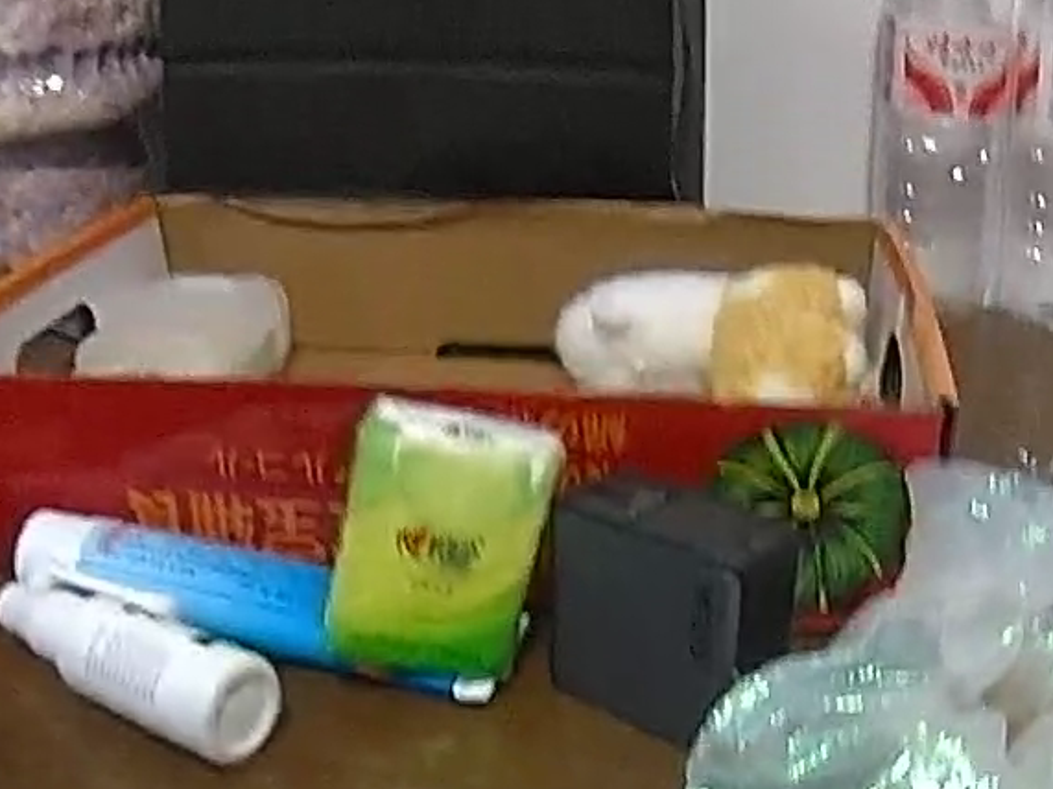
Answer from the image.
[request] Consider two statements: the small white spray bottle @ (146, 657) is to the right of the green tissue pack, and the small white spray bottle @ (146, 657) is to the left of the green tissue pack. Which statement fails, the second claim or the first claim?
[1] the second claim
[2] the first claim
[reply] 2
[request] Suppose the robot picks up the small white spray bottle @ (146, 657), then the green tissue pack. Which way does its hand move between the picks, right or left?
[1] left
[2] right
[reply] 2
